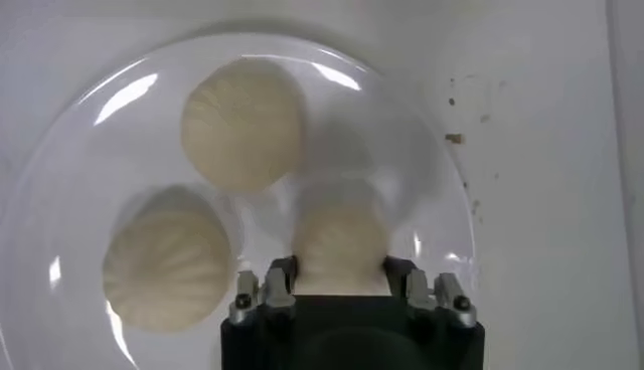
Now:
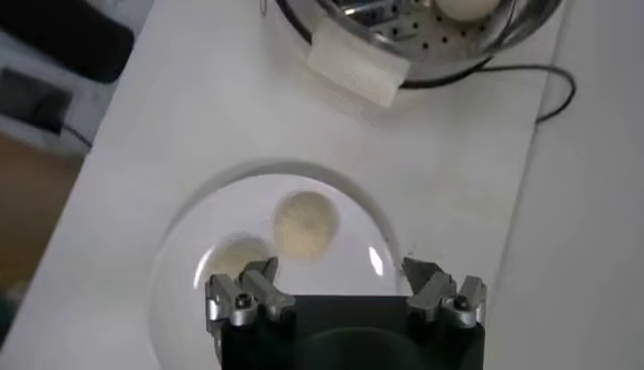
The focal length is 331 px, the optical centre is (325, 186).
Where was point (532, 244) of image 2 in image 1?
[608, 59]
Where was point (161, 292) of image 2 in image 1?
[18, 329]
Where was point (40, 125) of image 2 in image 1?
out of view
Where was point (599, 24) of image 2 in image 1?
out of view
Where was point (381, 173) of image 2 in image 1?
[321, 20]
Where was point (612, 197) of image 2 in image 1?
out of view
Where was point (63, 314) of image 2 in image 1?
out of view
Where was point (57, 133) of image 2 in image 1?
out of view
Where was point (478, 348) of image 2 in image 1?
on the gripper
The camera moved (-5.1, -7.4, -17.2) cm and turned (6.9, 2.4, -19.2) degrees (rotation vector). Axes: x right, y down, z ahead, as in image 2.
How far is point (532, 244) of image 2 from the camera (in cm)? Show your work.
Match in image 1: (608, 59)
Lens distortion: small
Corrected for the turn = (608, 59) rotated by (-6.9, -2.4, 19.2) degrees = (597, 197)
Disparity in x = 597 - 532 = 65 px
Pixels from centre = 597 - 325 = 272 px
Depth = (focal length * move right - pixels from centre * move ahead) / disparity = (331 * (-5.1) - 272 * (-17.2)) / 65 = (-1688.1 - (-4678.4)) / 65 = 2990.3 / 65 = 46.0 cm
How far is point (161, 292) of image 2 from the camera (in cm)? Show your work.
Match in image 1: (18, 329)
Lens distortion: small
Corrected for the turn = (18, 329) rotated by (-6.9, -2.4, 19.2) degrees = (-63, 261)
Disparity in x = -63 - 161 = -224 px
Pixels from centre = -63 - 325 = -388 px
Depth = (focal length * move right - pixels from centre * move ahead) / disparity = (331 * (-5.1) - (-388) * (-17.2)) / (-224) = (-1688.1 - 6673.6) / (-224) = -8361.7 / (-224) = 37.3 cm
